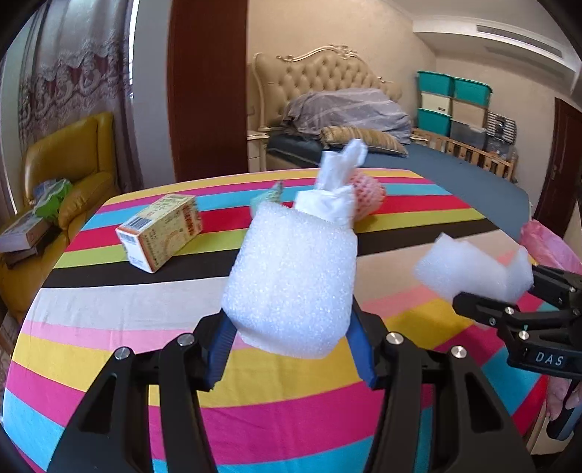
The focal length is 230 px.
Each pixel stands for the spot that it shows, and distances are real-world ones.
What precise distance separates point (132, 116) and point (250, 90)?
3.334ft

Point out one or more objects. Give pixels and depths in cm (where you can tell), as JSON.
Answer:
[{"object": "rounded white foam block", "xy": [292, 277], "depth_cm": 9.4}, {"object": "striped tablecloth", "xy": [106, 348]}, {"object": "yellow carton", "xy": [162, 233], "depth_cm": 22.4}]

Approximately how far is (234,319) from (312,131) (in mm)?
1659

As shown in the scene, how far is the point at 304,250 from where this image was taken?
0.333ft

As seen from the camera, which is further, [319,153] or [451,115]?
[451,115]

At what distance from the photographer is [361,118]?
164.8 cm

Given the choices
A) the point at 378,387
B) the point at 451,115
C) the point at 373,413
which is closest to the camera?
the point at 378,387

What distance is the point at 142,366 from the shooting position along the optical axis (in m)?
0.060

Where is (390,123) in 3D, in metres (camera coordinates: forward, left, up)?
(1.745, -0.896, 1.019)

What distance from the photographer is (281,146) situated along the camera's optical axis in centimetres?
173.0

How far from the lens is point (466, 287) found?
0.124 meters

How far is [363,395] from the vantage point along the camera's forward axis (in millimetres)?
122

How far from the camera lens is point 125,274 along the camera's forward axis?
0.217 meters

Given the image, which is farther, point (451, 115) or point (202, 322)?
point (451, 115)

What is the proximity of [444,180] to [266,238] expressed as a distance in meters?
1.233

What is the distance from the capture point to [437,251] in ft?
0.472

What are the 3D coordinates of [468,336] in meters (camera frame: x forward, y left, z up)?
(0.147, -0.164, -0.092)

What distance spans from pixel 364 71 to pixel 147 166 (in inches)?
93.91
